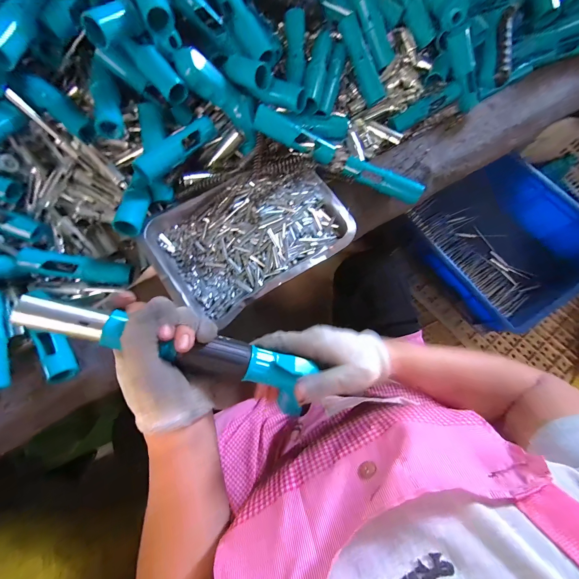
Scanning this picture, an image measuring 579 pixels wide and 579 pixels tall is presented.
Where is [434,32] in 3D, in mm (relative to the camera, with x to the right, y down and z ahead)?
(237, -419, 434)

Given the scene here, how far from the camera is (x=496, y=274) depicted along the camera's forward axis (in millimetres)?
700

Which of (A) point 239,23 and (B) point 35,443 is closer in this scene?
(A) point 239,23

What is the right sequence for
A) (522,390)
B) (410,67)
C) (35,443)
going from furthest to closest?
(35,443) > (410,67) > (522,390)

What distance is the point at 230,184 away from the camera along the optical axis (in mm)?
373

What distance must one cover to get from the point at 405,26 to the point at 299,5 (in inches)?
7.09

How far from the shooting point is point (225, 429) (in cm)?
48.2

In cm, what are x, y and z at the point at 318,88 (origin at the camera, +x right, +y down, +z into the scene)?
(4.2, -28.9, 38.1)

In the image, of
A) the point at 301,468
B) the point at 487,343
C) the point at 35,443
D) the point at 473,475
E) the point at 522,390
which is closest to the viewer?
the point at 473,475

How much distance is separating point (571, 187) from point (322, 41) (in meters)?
1.19

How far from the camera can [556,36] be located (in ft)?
1.53

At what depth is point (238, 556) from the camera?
0.21 meters

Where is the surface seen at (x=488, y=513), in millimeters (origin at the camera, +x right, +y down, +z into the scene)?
(127, 144, 171)

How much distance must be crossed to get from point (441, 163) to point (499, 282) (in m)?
0.44

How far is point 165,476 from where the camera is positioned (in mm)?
230

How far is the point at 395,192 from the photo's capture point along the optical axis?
394 mm

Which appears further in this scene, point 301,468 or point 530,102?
point 530,102

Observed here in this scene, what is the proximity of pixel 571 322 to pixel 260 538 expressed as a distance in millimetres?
905

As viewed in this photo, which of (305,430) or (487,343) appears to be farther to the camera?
(487,343)

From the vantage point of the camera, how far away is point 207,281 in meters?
0.35

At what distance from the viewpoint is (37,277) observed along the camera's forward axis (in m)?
0.35

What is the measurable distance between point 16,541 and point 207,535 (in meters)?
0.48

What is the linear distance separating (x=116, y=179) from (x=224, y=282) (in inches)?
7.92
